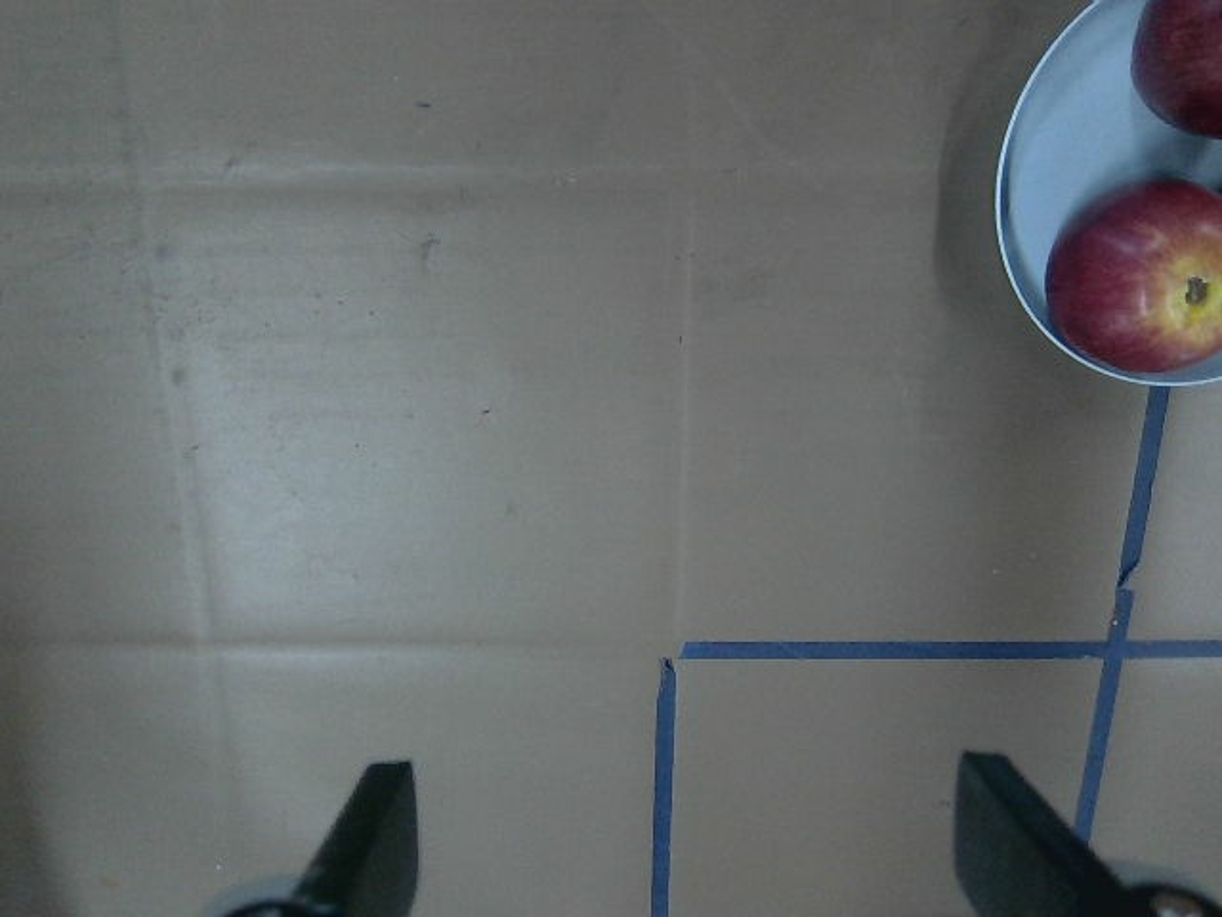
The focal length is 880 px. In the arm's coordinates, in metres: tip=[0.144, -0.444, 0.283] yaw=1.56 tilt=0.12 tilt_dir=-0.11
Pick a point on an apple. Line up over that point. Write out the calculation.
Apple: pixel (1135, 262)
Spot straight below the gripper: (646, 458)
Gap right in the picture ≈ 0.192 m
Gap up in the picture ≈ 0.090 m
Picture right, in the arm's axes = (cos(yaw), sin(yaw)) = (cos(1.56), sin(1.56)) = (0.011, 1.000)
Picture up, in the arm's axes = (-sin(yaw), cos(yaw)) = (-1.000, 0.011)
Move = gap right × picture right + gap up × picture up = 0.192 × (0.011, 1.000) + 0.090 × (-1.000, 0.011) = (-0.088, 0.193) m
Target = tip + move = (0.144, -0.444) + (-0.088, 0.193) = (0.056, -0.251) m
Length of the move = √((-0.088)² + 0.193²) = 0.212 m
Already lined up (within 0.02 m)? 0.212 ≥ 0.02, so no
